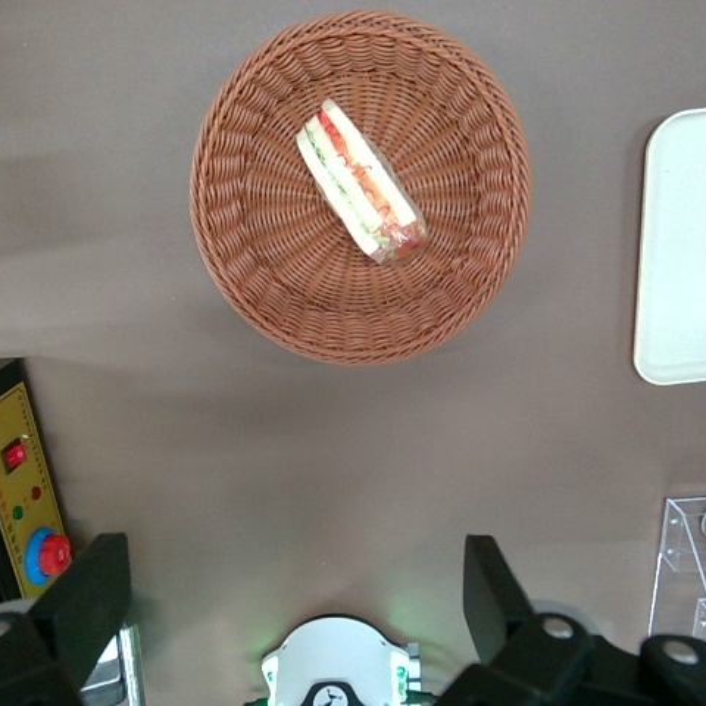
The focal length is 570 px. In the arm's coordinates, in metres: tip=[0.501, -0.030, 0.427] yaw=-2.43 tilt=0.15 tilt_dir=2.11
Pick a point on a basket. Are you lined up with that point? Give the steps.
Basket: pixel (237, 221)
Going straight down, the gripper lands at: (338, 284)
Error right in the picture ≈ -0.094 m
Error up in the picture ≈ 0.063 m
Picture right, in the arm's axes = (cos(yaw), sin(yaw)) = (cos(-2.43), sin(-2.43)) = (-0.757, -0.653)
Picture up, in the arm's axes = (-sin(yaw), cos(yaw)) = (0.653, -0.757)
Move = error right * picture right + error up * picture up = -0.094 * (-0.757, -0.653) + 0.063 * (0.653, -0.757) = (0.112, 0.014) m
New position = tip + move = (0.501, -0.030) + (0.112, 0.014) = (0.613, -0.016) m
Distance to move = sqrt(0.112^2 + 0.014^2) = 0.113 m
Lined up (within 0.02 m)? 0.113 >= 0.02, so no
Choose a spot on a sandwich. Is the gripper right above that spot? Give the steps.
Sandwich: pixel (359, 181)
Going straight down, the gripper lands at: (338, 284)
Error right in the picture ≈ 0.020 m
Error up in the picture ≈ 0.097 m
Picture right, in the arm's axes = (cos(yaw), sin(yaw)) = (cos(-2.43), sin(-2.43)) = (-0.757, -0.653)
Picture up, in the arm's axes = (-sin(yaw), cos(yaw)) = (0.653, -0.757)
Move = error right * picture right + error up * picture up = 0.020 * (-0.757, -0.653) + 0.097 * (0.653, -0.757) = (0.048, -0.086) m
New position = tip + move = (0.501, -0.030) + (0.048, -0.086) = (0.549, -0.116) m
Distance to move = sqrt(0.048^2 + (-0.086)^2) = 0.098 m
Lined up (within 0.02 m)? 0.098 >= 0.02, so no
